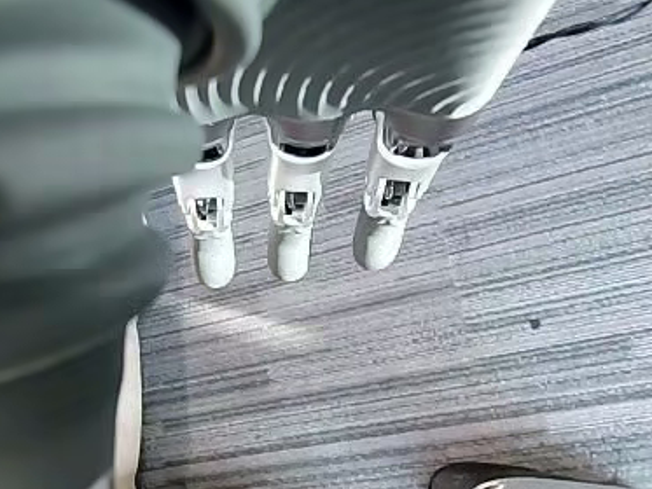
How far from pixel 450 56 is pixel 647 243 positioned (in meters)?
0.591

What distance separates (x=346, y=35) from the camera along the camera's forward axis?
0.280ft

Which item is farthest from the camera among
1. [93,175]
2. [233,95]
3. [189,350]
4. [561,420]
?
[189,350]

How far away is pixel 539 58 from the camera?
0.711m

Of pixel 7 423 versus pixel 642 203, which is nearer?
pixel 7 423

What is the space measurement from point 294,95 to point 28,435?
7.4cm

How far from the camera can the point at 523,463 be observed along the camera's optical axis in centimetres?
54.2

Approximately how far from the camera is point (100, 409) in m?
0.079

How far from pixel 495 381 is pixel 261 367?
265 mm

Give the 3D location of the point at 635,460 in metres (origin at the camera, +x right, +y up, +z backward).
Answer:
(0.293, -0.207, -0.525)

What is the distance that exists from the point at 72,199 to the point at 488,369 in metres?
0.577

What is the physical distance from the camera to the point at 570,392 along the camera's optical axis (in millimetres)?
558

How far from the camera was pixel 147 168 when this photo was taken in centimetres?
6.9

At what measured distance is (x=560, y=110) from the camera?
0.678 metres

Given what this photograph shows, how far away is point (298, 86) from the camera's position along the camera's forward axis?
0.327ft

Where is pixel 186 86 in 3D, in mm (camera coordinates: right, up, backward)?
(-19, 22, -75)

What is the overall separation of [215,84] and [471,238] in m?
0.592

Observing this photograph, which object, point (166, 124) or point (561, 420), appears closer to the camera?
point (166, 124)

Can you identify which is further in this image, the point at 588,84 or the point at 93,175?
the point at 588,84

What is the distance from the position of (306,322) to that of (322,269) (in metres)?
0.070

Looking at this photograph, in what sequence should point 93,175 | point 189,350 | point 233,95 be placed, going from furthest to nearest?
1. point 189,350
2. point 233,95
3. point 93,175

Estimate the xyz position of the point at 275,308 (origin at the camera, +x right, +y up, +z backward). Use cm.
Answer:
(-6.5, -8.1, -66.6)

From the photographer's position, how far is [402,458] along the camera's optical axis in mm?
562
